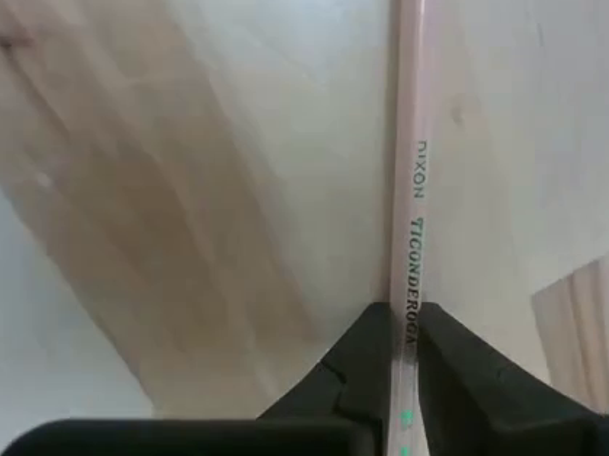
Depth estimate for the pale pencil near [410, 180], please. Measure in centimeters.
8.5 centimetres
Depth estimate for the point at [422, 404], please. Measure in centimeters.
8.4 centimetres
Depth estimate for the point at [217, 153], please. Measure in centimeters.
7.8 centimetres
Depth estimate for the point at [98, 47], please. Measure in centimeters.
7.0 centimetres
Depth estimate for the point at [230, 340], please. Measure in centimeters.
8.9 centimetres
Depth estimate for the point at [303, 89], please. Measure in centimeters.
7.7 centimetres
